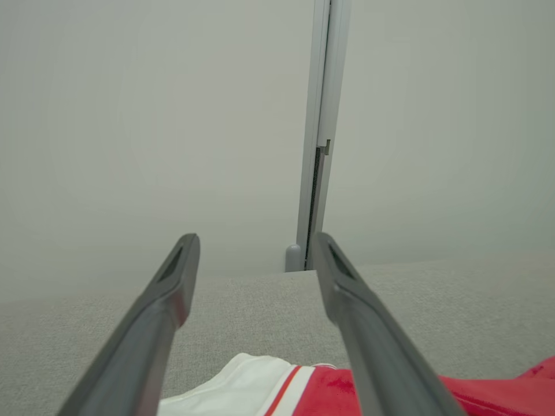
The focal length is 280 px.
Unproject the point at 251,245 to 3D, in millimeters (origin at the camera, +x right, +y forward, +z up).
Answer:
(-62, 713, -94)

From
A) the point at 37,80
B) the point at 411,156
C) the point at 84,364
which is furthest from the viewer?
the point at 411,156

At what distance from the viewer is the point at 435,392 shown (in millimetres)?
52

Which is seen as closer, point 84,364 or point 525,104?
point 84,364

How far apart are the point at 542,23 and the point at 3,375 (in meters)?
1.113

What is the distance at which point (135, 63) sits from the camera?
0.524 meters

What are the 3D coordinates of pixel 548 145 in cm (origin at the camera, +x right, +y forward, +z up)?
(73.8, 77.3, 17.0)

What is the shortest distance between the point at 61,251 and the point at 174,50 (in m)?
0.510

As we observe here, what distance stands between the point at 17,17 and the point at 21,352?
22.00 inches

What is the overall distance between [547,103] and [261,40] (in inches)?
29.17

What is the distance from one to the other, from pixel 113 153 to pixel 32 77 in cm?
19.0

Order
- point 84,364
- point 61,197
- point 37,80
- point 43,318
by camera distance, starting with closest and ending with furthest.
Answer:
point 84,364
point 43,318
point 37,80
point 61,197

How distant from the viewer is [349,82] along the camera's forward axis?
0.613 m

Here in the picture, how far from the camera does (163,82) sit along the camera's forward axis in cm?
54.5

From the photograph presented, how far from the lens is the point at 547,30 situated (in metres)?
0.653

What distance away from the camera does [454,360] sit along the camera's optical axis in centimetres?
25.6

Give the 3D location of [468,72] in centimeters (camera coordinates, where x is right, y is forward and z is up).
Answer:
(43.5, 65.5, 30.9)

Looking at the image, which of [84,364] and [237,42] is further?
[237,42]

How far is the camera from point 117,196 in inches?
23.70

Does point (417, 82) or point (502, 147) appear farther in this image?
point (502, 147)

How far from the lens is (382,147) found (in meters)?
0.681

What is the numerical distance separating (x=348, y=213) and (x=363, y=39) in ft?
1.264

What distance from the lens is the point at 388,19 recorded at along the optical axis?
581 mm
